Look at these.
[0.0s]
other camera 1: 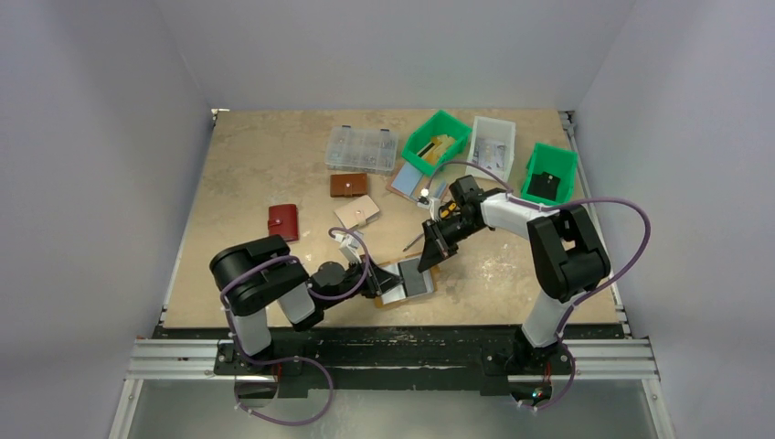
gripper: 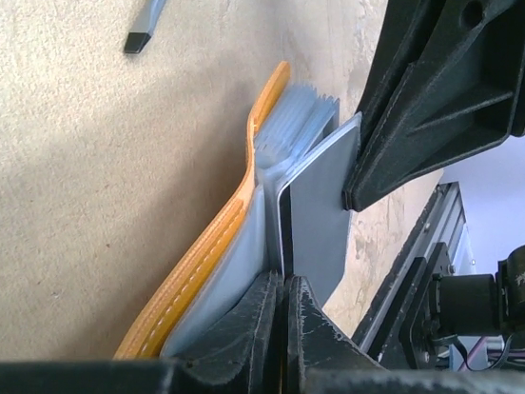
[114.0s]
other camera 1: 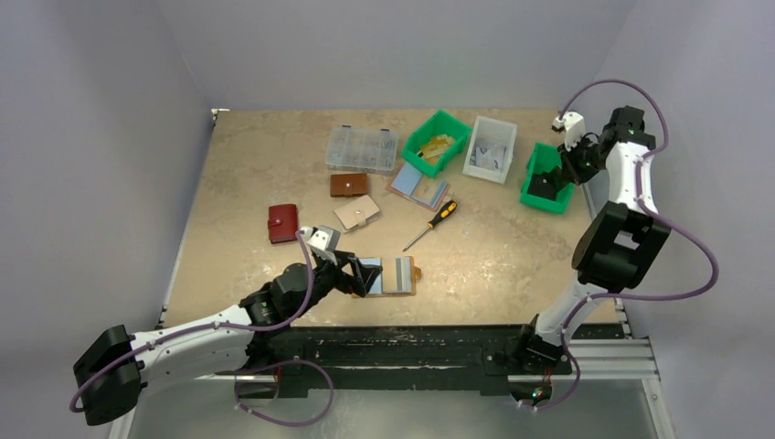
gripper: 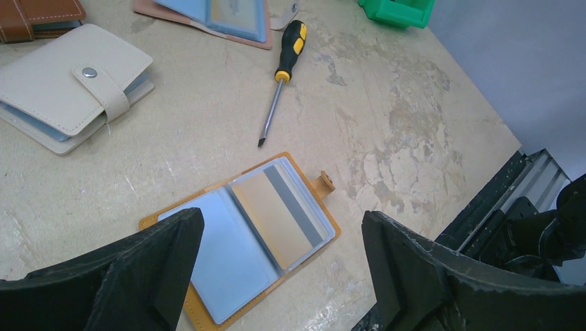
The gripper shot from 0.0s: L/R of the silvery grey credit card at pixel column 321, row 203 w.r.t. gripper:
right
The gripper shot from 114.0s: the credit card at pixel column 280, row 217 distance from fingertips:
0.12 m
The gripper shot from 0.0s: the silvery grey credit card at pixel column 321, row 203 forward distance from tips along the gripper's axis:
0.03 m
